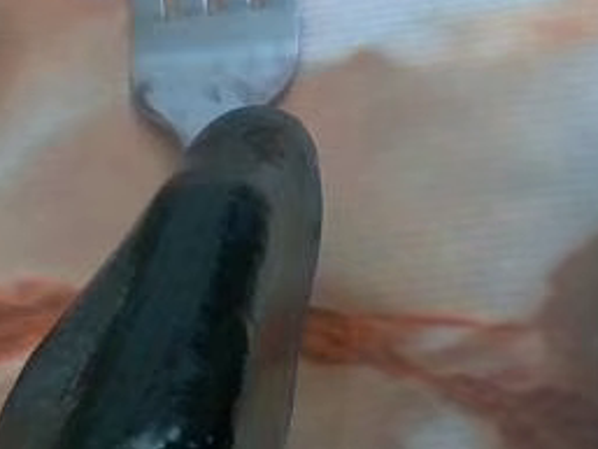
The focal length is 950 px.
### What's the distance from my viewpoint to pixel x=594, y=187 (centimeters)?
Approximately 10.9 centimeters.

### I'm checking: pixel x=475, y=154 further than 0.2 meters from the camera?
No.

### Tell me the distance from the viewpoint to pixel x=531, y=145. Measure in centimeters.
Approximately 11.3 centimeters.

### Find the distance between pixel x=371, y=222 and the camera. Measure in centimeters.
Approximately 11.3 centimeters.

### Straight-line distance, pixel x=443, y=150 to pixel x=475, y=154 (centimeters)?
Approximately 0.4 centimeters.

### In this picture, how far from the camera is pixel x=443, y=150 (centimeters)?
Approximately 11.5 centimeters.

